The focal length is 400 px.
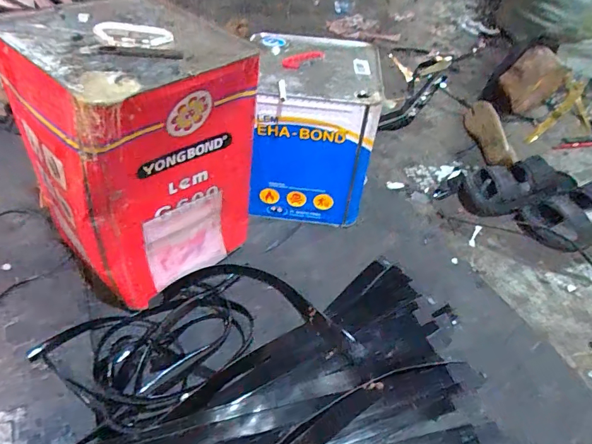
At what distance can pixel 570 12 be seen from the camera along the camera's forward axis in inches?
48.24

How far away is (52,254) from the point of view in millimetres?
667

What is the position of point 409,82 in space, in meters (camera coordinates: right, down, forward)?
(0.343, -0.421, 1.222)

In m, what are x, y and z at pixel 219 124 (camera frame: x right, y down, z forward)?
(-0.102, -0.129, 0.535)

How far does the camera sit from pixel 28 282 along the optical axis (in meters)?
0.619

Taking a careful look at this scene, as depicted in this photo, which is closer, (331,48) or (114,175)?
(114,175)

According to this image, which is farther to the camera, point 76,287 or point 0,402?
point 76,287

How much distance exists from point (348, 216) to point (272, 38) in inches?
13.93

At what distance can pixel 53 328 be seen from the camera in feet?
1.897

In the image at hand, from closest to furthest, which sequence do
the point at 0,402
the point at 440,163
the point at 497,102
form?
the point at 0,402, the point at 440,163, the point at 497,102

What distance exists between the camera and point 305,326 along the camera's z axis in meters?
0.619

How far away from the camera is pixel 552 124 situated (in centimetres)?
109.8

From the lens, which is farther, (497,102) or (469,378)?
(497,102)

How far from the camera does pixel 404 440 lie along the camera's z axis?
21.11 inches

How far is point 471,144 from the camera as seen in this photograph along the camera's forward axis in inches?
38.71

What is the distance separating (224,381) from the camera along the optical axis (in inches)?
21.68

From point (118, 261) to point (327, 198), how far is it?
361 mm

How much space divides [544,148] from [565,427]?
2.354 ft

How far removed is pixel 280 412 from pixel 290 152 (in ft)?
1.286

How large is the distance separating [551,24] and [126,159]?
1402 mm

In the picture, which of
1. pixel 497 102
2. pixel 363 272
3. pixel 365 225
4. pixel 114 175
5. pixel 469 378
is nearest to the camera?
pixel 114 175

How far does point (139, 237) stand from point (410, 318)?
0.425m

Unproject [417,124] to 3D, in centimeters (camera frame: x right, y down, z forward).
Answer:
(31.5, -25.3, 104.9)
